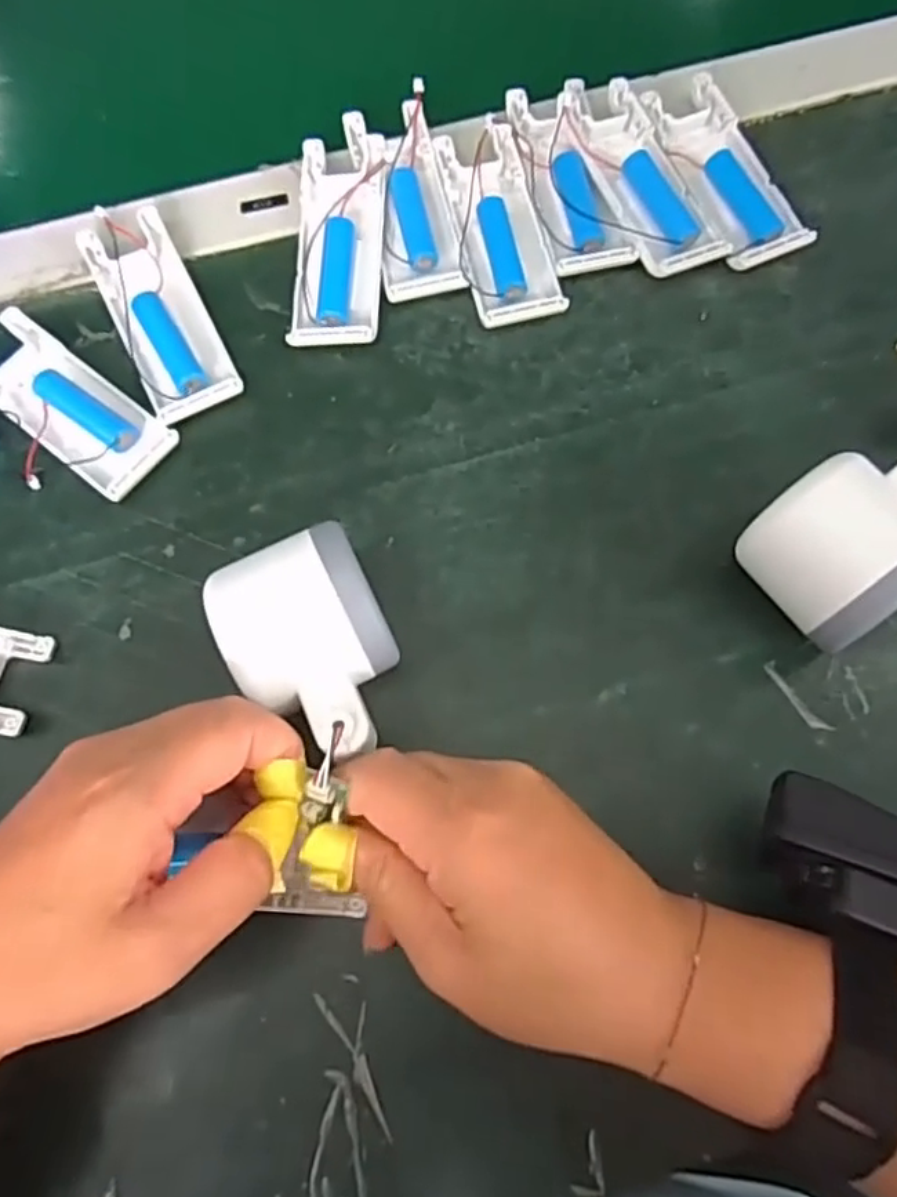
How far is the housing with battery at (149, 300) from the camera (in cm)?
36.5
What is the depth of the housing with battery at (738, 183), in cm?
39.2
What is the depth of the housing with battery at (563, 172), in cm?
38.3
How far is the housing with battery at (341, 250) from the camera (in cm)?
38.0
